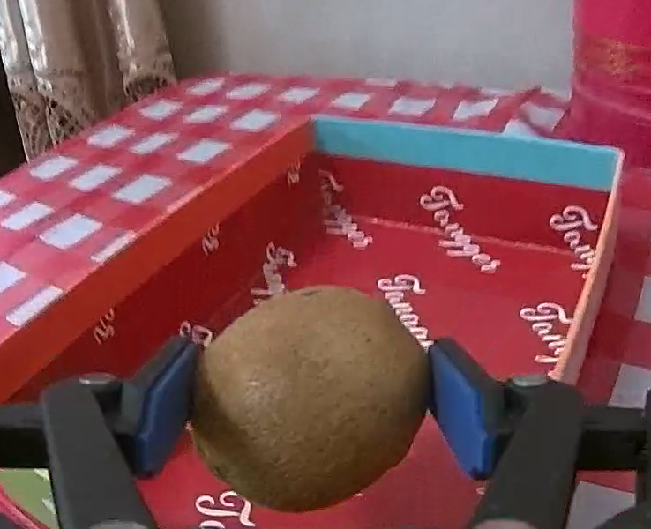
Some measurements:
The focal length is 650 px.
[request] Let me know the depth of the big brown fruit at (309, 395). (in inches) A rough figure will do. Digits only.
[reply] 4
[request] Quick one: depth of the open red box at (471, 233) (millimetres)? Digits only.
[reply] 329
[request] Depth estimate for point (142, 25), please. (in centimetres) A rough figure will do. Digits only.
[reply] 65
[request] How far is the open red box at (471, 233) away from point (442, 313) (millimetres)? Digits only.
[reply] 64
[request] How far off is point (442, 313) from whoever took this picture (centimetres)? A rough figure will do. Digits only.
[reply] 28
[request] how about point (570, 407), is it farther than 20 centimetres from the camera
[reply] no
